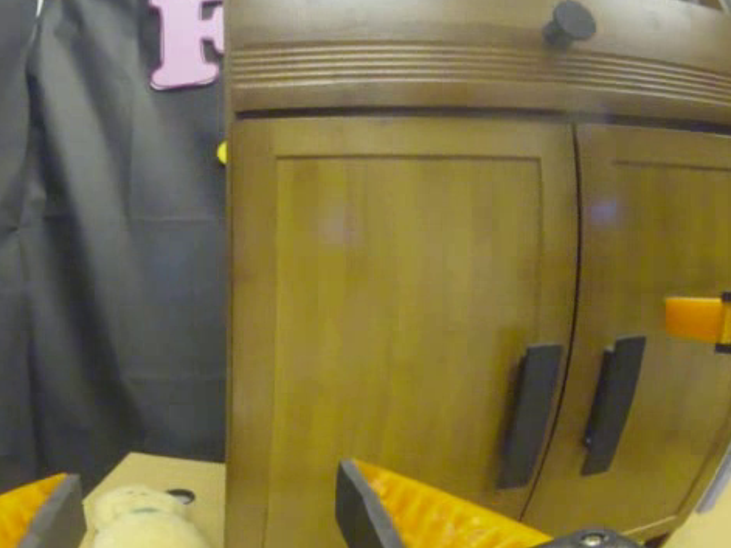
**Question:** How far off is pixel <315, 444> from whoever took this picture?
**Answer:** 0.458 m.

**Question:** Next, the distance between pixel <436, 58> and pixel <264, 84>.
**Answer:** 0.166 m.

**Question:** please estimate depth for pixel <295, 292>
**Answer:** 0.436 m.

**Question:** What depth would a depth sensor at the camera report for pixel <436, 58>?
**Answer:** 0.425 m.

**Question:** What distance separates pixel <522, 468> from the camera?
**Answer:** 0.438 m.

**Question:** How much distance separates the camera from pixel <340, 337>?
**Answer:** 0.445 m.

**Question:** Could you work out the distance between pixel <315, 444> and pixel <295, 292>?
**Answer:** 0.172 m.

